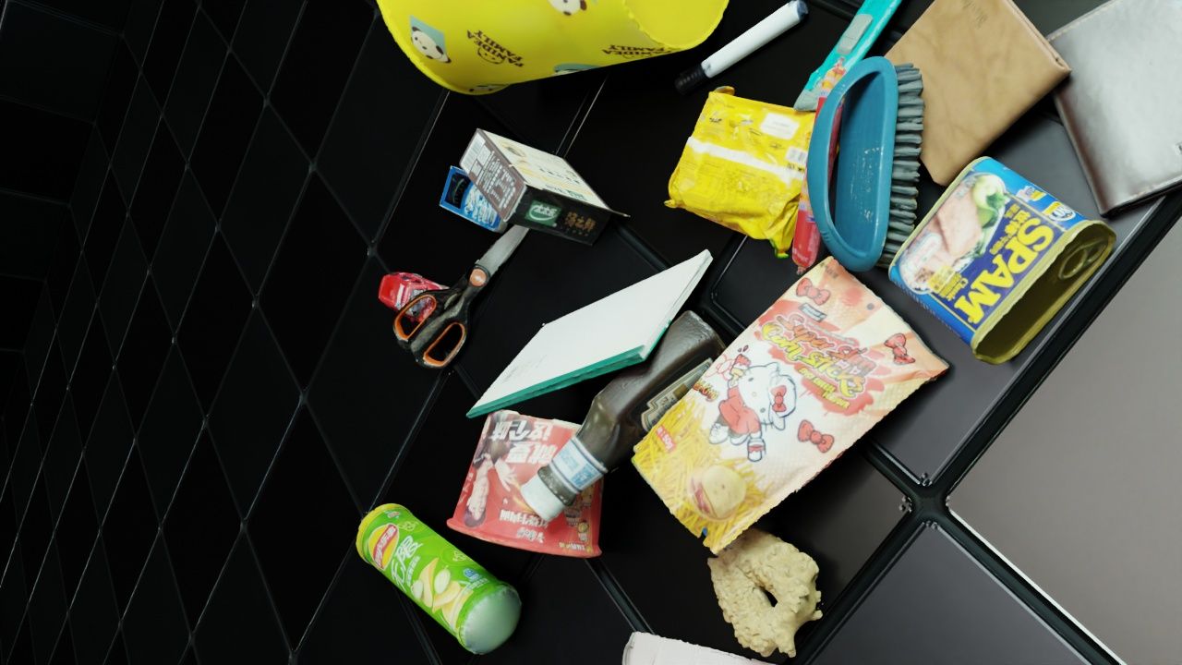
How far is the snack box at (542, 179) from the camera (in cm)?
79.7
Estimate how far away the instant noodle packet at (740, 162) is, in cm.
67.2
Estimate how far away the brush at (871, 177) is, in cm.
57.5
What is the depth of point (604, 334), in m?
0.72
